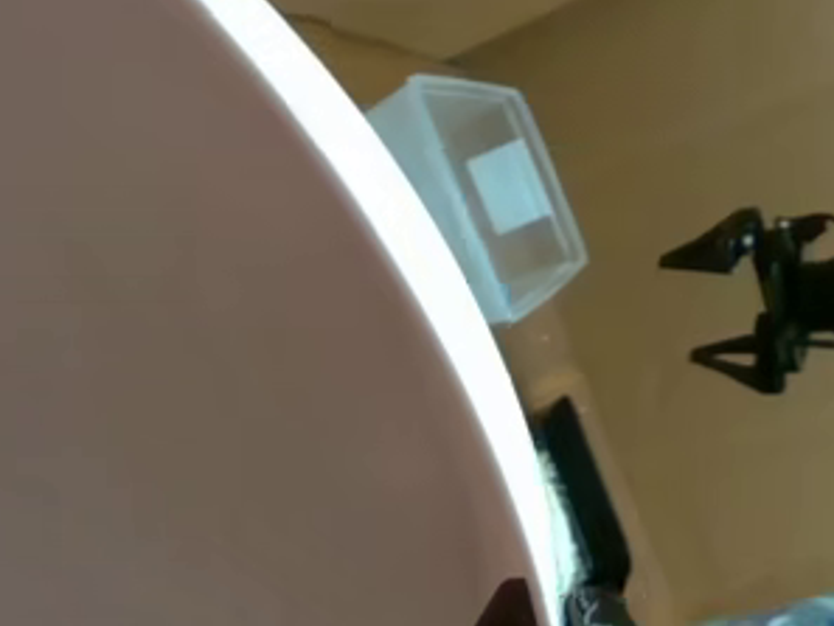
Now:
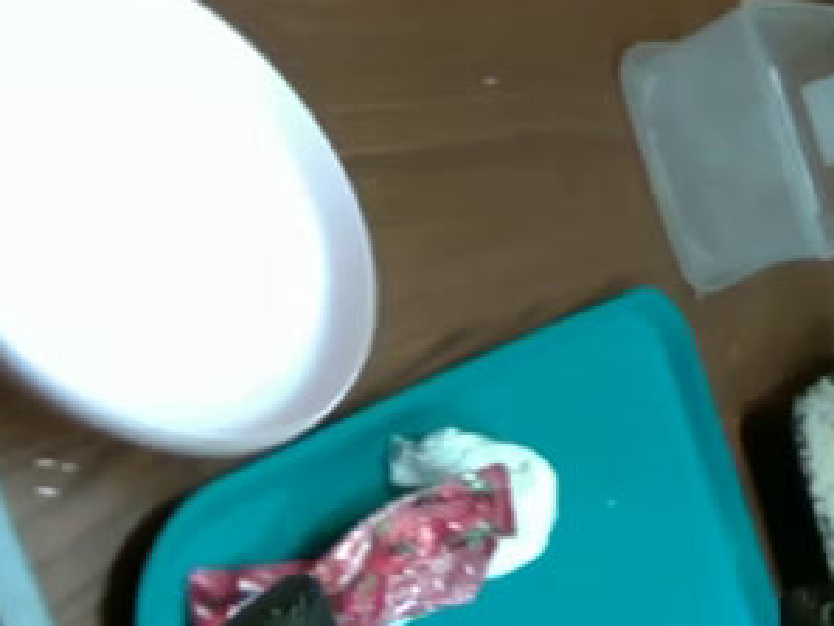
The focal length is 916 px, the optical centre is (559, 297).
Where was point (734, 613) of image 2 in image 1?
out of view
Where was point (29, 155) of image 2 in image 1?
out of view
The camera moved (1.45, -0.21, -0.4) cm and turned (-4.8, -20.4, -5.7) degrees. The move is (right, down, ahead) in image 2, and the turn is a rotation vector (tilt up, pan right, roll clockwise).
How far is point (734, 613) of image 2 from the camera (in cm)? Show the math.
Same point in image 1: out of view, so can't triangulate
Depth by eye ~ 59.7 cm
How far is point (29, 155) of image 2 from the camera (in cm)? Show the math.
Same point in image 1: out of view, so can't triangulate
Depth by eye ~ 30.8 cm
